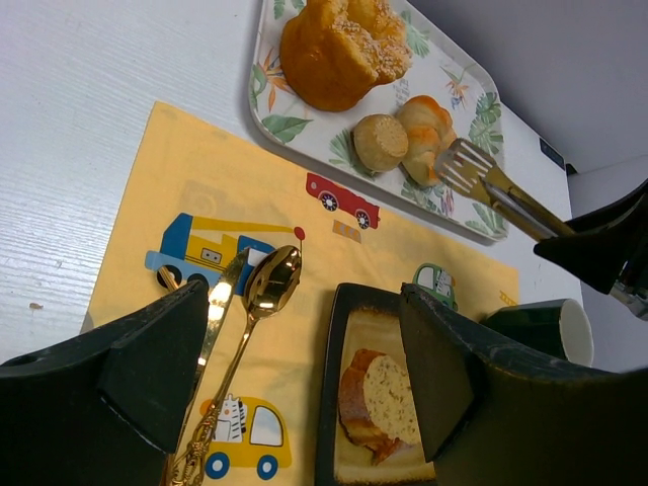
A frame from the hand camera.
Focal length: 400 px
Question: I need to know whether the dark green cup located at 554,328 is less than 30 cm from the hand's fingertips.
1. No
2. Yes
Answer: 1

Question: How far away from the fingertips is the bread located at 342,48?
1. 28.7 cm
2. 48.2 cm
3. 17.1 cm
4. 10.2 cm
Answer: 1

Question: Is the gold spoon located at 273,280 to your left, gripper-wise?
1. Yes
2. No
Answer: 1

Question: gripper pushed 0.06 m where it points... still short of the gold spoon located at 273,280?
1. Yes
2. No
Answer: 1

